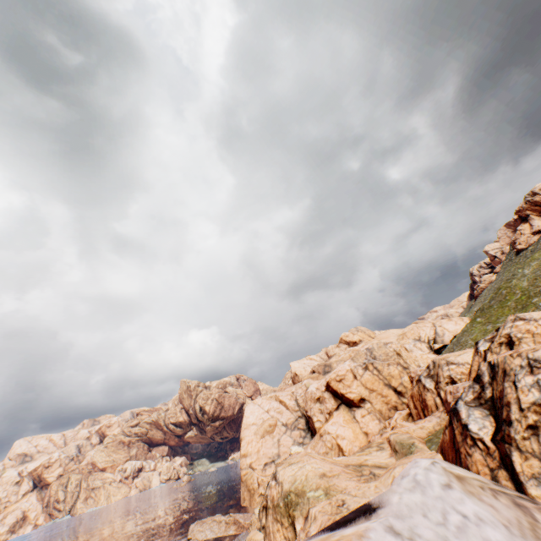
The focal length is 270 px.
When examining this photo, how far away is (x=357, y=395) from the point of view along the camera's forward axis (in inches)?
2324

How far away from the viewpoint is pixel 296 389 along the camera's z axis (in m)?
73.8

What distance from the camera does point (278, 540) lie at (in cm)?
2322

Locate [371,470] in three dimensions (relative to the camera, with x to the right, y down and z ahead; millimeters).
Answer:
(9727, 19250, 26047)

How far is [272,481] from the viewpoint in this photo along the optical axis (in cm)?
2800

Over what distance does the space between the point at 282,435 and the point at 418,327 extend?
153 ft

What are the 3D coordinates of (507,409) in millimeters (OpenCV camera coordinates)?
(11546, 6771, 13172)

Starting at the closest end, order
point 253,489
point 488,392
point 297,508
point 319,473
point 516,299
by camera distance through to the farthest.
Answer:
point 488,392, point 297,508, point 319,473, point 253,489, point 516,299

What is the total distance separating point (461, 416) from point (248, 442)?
2452 inches

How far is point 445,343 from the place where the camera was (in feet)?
237

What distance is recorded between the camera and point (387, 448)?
105 feet

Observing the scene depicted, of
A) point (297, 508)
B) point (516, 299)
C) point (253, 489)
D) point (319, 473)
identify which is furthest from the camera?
point (516, 299)

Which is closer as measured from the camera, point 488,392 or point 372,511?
point 372,511

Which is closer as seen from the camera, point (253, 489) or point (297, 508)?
point (297, 508)

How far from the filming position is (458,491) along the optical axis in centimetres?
494

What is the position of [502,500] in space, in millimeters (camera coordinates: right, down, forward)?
(4225, 4195, 4926)

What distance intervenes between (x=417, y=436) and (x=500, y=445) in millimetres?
24166

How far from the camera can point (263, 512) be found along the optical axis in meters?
27.1

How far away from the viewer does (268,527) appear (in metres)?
25.2

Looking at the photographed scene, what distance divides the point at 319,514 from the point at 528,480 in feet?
36.8

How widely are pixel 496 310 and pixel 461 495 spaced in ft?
249

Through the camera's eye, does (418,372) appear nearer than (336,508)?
No

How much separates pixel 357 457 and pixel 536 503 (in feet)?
105
